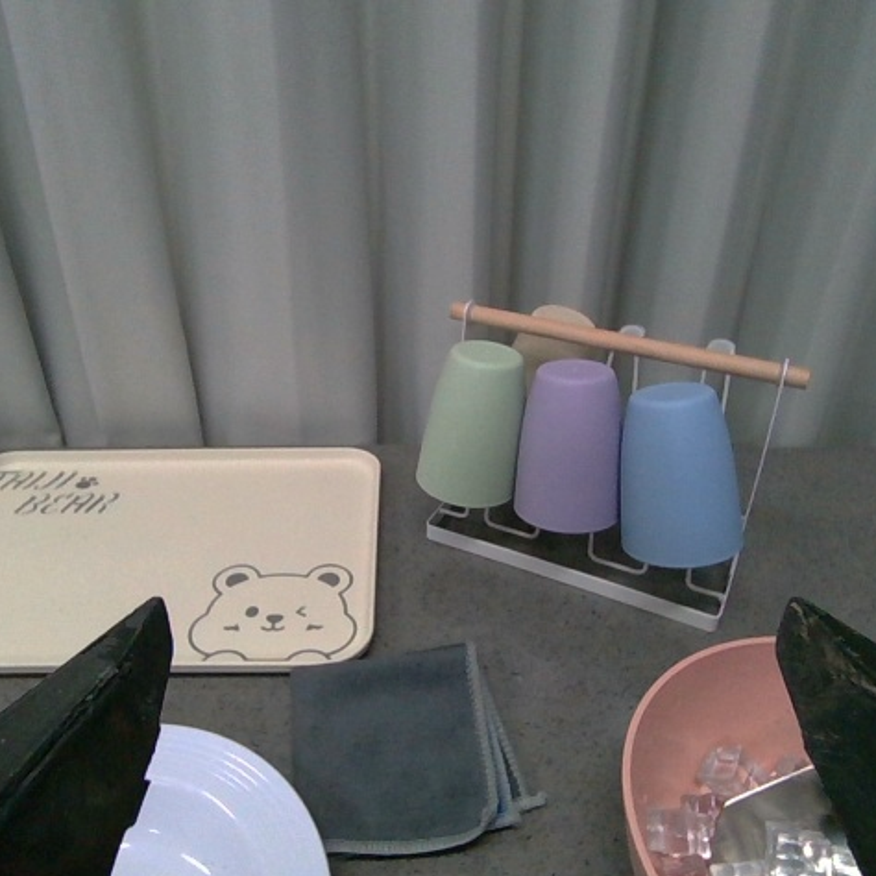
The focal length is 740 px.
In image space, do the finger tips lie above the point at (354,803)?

Yes

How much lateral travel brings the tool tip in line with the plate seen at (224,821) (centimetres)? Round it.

Left 10 cm

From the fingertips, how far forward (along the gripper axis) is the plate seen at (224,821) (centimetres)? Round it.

15 cm

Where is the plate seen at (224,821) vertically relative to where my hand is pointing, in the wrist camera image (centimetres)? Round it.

Down 28 cm

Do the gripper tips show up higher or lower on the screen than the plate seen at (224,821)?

Higher

